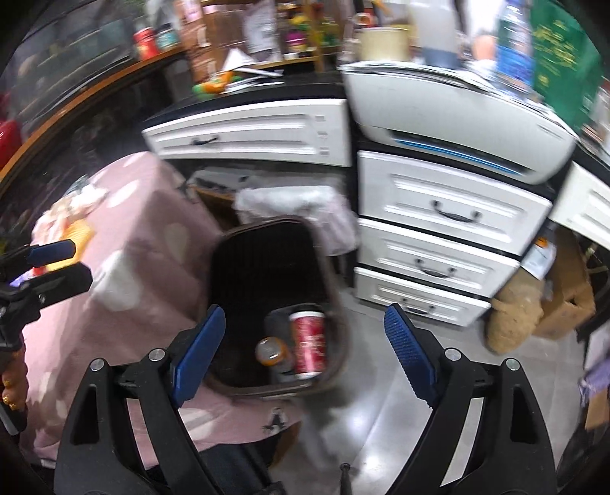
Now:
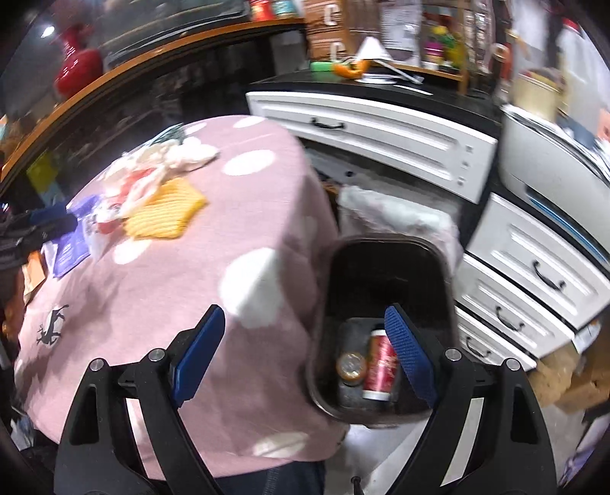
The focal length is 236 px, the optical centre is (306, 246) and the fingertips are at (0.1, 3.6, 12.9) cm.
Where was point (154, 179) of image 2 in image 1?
[59, 225]
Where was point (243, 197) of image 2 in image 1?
[114, 221]
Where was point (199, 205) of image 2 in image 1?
[89, 235]
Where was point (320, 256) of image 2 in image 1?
[201, 257]
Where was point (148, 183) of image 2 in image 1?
[56, 229]
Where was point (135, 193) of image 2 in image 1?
[49, 239]
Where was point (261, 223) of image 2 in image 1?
[118, 235]
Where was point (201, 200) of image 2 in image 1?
[90, 231]
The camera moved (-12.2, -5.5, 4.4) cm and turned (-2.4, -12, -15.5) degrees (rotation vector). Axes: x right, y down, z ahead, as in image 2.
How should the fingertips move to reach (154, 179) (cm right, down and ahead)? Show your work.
Same point in image 1: (59, 225)
Lens distortion: too large to triangulate
Estimated depth ≈ 22.1 cm
Right of the camera ≈ -17.4 cm
Down from the camera ≈ -7.7 cm
From the fingertips = (right, down, depth) − fingertips = (-17.4, -7.7, 22.1) − (0.1, 3.6, 12.9) = (-17.5, -11.3, 9.2) cm
If I closed now, would that point be between the fingertips? no
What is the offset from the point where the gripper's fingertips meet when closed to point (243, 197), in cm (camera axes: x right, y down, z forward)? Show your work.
Same point in image 1: (114, 221)
Lens distortion: too large to triangulate
Estimated depth ≈ 24.3 cm
Right of the camera ≈ -6.8 cm
Down from the camera ≈ -5.2 cm
From the fingertips = (right, down, depth) − fingertips = (-6.8, -5.2, 24.3) − (0.1, 3.6, 12.9) = (-6.9, -8.8, 11.4) cm
If I closed now, would that point be between the fingertips? no
